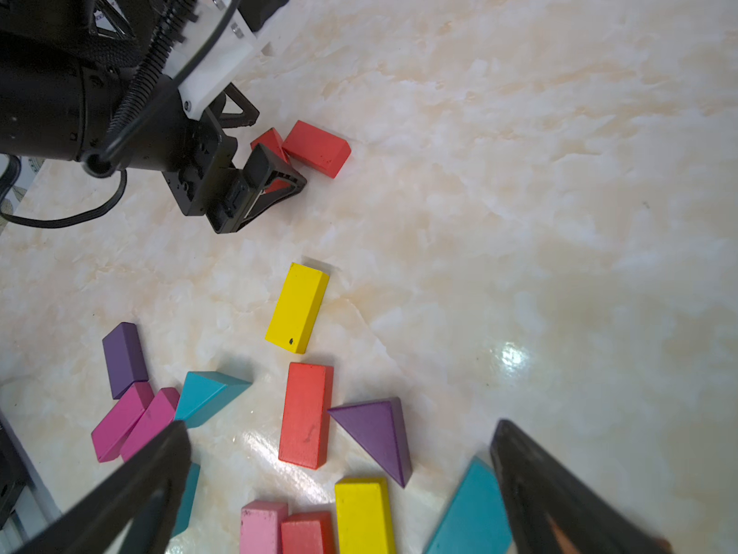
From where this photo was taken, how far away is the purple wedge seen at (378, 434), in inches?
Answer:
I'd estimate 7.1 in.
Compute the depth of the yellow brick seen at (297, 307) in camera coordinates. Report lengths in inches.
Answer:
Somewhere near 9.1 in.
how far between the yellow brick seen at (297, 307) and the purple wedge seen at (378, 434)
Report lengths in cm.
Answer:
It comes to 10.0 cm.
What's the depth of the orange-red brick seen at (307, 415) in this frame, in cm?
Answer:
The camera is 20.9 cm from the orange-red brick seen at (307, 415).
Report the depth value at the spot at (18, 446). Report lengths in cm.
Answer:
It's about 29.9 cm away.
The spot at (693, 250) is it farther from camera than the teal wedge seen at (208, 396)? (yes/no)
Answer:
No
